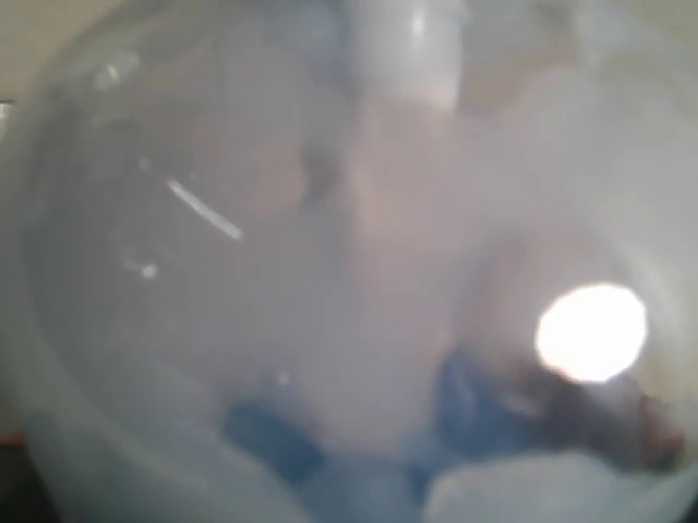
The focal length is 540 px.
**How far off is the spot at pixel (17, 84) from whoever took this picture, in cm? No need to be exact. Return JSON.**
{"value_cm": 35}

